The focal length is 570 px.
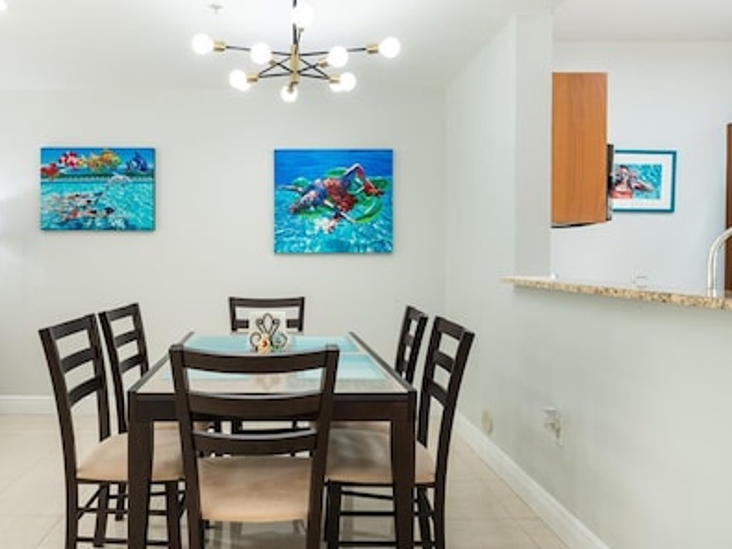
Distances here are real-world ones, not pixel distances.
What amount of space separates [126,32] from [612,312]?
2.86 metres

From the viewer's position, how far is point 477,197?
375 cm

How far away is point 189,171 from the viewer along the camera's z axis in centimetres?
421

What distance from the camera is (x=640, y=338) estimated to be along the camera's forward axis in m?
2.10

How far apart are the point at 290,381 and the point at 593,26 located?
3.22 meters

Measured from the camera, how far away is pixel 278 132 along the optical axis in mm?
4270

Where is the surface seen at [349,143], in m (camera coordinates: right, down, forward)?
(-0.15, -1.01, 4.35)

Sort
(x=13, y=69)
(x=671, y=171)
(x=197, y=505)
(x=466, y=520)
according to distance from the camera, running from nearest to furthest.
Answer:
(x=197, y=505), (x=466, y=520), (x=13, y=69), (x=671, y=171)

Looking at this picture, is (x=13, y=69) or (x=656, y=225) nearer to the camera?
(x=13, y=69)

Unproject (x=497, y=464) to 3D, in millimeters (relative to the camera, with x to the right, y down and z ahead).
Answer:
(726, 1083, 3393)

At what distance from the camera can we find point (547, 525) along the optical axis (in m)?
2.72

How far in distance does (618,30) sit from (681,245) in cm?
153

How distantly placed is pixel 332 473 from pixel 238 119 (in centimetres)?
307

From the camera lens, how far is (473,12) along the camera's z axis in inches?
118

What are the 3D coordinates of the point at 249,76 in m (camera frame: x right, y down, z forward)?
(-0.55, -0.91, 2.54)

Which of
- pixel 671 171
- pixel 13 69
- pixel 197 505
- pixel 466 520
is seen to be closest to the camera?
pixel 197 505

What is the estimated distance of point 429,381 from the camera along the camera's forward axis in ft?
7.38

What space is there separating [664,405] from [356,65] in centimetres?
274

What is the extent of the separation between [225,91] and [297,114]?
582mm

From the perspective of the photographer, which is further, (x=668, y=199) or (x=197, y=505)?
(x=668, y=199)

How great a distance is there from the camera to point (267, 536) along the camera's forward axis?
2.46 meters

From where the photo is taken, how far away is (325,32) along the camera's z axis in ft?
10.4

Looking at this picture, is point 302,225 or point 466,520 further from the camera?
point 302,225
